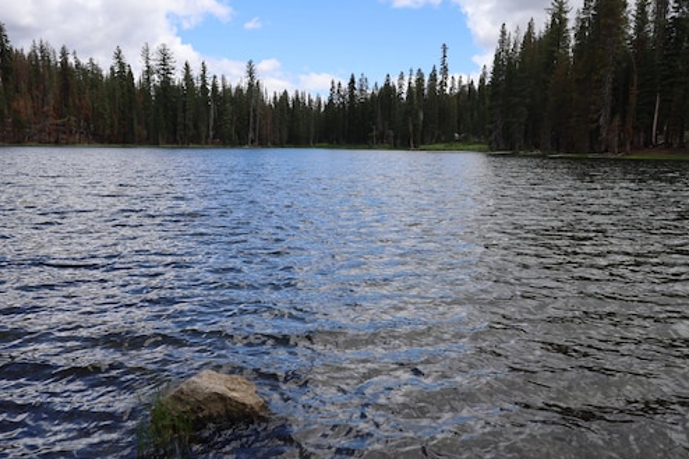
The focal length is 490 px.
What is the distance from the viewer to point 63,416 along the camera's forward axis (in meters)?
7.47

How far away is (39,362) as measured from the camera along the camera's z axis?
30.4 ft

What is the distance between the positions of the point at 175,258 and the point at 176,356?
8169mm

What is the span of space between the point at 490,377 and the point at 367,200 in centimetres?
2618

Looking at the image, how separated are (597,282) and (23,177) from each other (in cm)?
4695

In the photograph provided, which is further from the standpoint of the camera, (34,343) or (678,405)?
(34,343)

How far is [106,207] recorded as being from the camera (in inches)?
1130

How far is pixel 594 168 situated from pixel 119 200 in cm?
5070

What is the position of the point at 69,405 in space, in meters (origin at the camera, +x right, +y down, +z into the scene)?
(-4.27, 2.74, 7.80)

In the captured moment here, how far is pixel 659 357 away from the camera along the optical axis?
9254 millimetres

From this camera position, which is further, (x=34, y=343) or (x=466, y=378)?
(x=34, y=343)

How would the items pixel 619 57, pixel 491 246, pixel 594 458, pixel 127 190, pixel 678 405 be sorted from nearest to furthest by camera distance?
pixel 594 458 → pixel 678 405 → pixel 491 246 → pixel 127 190 → pixel 619 57

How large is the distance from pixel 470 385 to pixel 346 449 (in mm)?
2737

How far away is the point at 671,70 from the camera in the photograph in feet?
235

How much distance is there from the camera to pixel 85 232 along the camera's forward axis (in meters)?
21.3

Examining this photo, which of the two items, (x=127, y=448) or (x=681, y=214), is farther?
(x=681, y=214)

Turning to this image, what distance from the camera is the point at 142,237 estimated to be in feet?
66.7

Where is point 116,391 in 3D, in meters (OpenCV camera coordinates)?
(-3.72, 2.65, 8.18)

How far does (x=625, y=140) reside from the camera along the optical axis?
7778 centimetres

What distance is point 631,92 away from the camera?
2845 inches

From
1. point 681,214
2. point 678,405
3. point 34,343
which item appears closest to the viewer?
point 678,405

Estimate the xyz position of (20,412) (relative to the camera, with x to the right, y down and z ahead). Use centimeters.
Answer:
(-489, 276, 760)

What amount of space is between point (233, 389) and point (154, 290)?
709 cm
